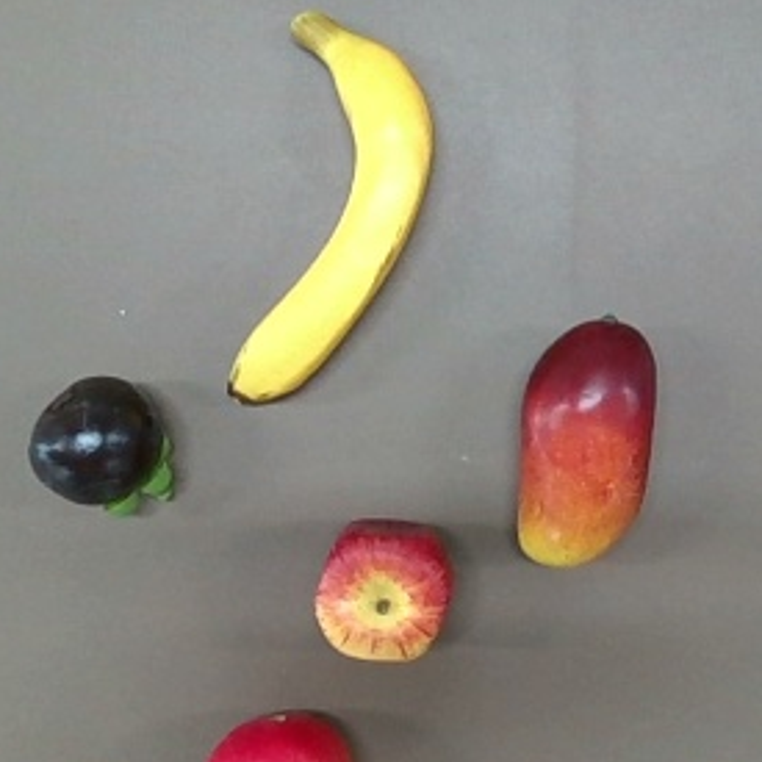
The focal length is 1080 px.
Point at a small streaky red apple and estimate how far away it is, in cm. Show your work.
Position in the image: (386, 574)
Endpoints: (374, 657), (394, 520)
Apparent size = √((394 - 374)² + (657 - 520)²) = 138 px
True size ≈ 6.4 cm
Distance = focal length · true size / apparent size = 1080 · 6.4 / 138 = 50.1 cm
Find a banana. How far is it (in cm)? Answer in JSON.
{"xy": [325, 303], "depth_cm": 50.6}
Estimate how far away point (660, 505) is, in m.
0.550
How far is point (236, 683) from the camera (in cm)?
56.6
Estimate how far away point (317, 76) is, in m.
0.528
